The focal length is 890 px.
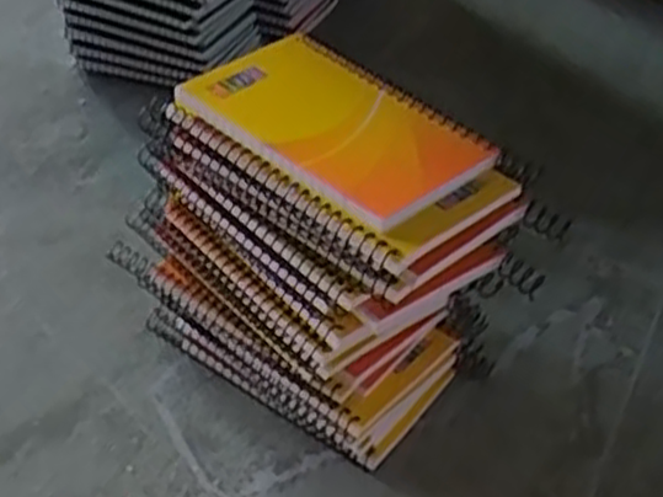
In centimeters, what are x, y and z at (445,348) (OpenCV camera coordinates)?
(6.0, 5.2, 46.9)

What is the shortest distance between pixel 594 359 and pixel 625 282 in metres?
0.068

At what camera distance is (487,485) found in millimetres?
451

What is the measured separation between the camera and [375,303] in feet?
1.203

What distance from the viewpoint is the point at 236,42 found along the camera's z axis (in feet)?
2.411

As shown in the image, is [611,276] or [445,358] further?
[611,276]

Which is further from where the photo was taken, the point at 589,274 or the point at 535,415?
the point at 589,274

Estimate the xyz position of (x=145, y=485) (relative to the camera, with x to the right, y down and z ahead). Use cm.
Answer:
(-9.1, 11.6, 43.5)

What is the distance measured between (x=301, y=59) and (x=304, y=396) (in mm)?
164

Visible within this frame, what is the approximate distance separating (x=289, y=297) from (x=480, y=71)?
1.422ft

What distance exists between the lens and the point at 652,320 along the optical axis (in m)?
0.536

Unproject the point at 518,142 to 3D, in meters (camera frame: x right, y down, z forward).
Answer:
(0.153, -0.087, 0.735)

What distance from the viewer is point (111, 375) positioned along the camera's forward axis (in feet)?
1.591

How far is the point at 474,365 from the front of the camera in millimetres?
485

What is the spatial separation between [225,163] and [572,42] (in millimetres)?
606

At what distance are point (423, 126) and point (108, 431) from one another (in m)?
0.223

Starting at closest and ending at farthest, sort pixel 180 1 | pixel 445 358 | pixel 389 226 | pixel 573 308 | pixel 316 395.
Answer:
pixel 389 226
pixel 316 395
pixel 445 358
pixel 573 308
pixel 180 1

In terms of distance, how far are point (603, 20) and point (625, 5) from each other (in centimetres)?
3.0

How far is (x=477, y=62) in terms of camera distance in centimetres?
77.5

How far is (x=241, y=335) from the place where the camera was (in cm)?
44.8

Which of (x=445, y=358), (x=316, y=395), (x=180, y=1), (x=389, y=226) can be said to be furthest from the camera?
(x=180, y=1)

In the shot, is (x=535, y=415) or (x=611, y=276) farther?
(x=611, y=276)

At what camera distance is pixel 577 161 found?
0.684m
